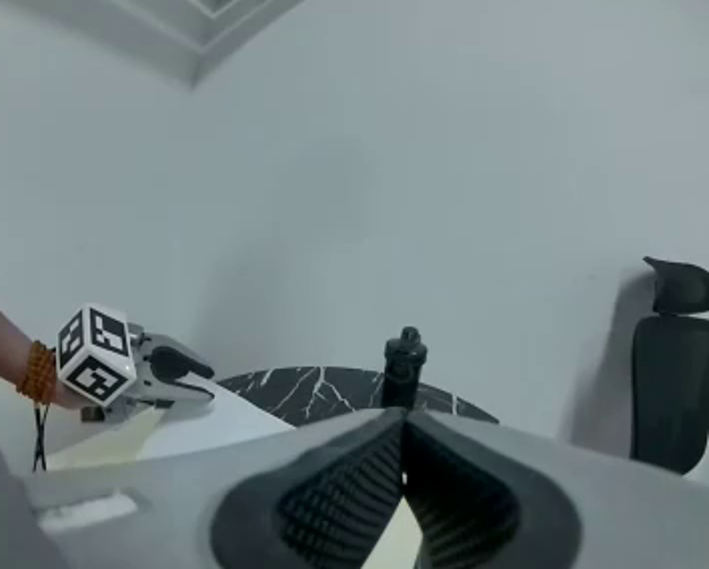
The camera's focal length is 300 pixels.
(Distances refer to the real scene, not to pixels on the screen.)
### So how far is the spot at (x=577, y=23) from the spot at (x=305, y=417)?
Approx. 144.6 cm

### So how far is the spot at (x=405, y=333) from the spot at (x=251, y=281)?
Approx. 72.9 cm

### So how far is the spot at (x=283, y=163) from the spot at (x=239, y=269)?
Approx. 43.5 cm

